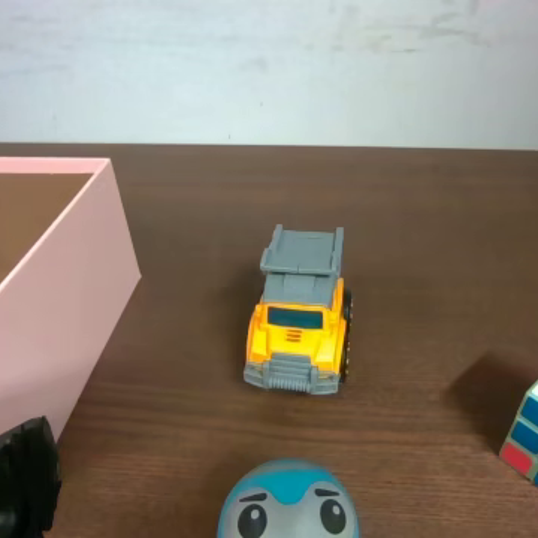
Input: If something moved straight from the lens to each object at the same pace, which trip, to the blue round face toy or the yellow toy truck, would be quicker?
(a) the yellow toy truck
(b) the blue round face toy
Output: b
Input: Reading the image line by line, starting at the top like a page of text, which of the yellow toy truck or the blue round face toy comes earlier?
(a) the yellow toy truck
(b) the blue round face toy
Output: a
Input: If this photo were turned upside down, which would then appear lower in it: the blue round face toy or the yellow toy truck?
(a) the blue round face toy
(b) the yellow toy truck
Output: b
